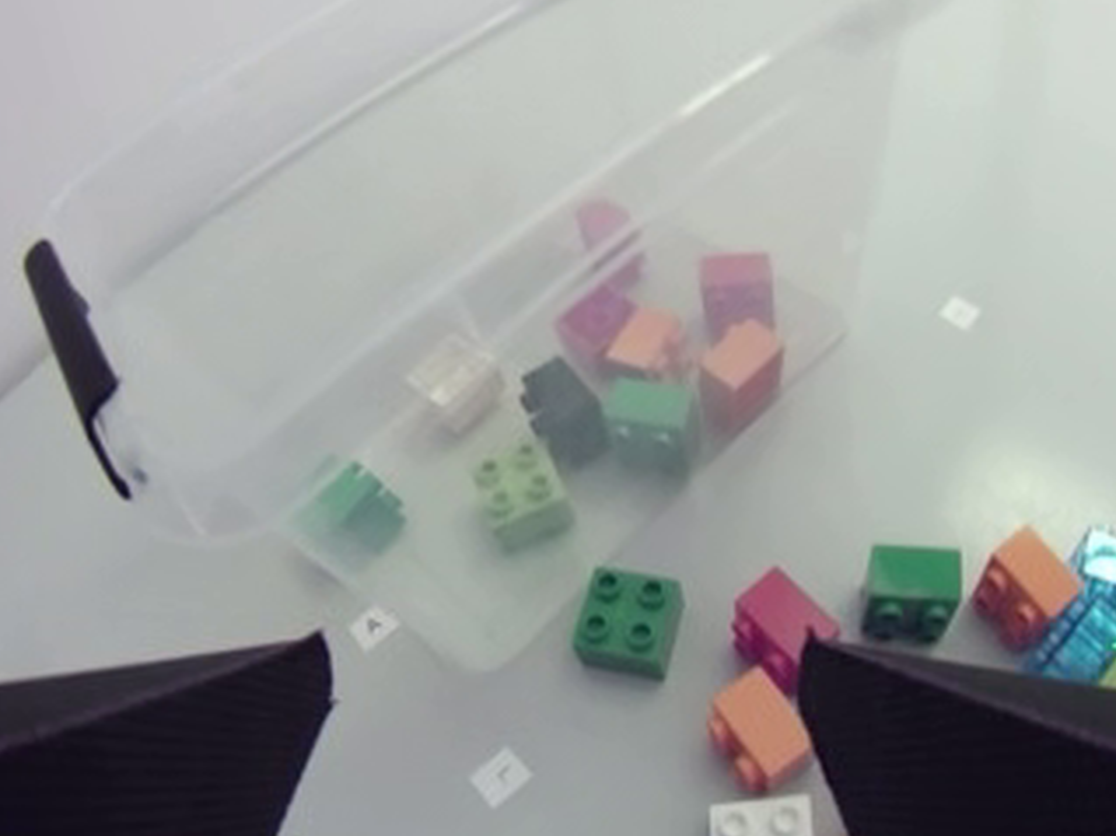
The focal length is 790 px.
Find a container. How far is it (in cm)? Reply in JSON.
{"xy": [281, 141], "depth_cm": 27.5}
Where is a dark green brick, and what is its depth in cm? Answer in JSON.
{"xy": [624, 613], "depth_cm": 27.1}
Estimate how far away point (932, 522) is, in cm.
28.1
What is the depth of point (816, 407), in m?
0.323
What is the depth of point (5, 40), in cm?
37.0
